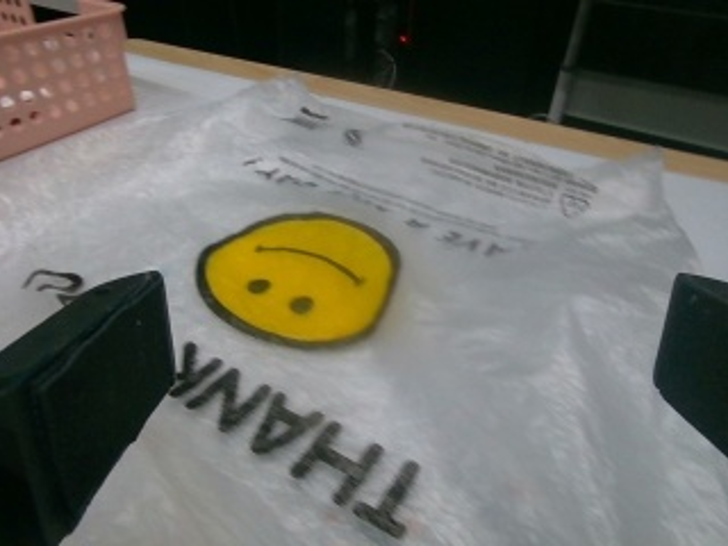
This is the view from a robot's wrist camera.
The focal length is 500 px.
Of the spot at <381, 246> and the spot at <112, 48>, the more distant from the viewpoint is the spot at <112, 48>.
The z-distance from the camera to the spot at <371, 258> is 27.5 centimetres.
The spot at <594, 499> and the spot at <112, 48> sit about 45.4 centimetres from each other.
In this image, the depth of the spot at <265, 214> is roughly 30.8 centimetres.
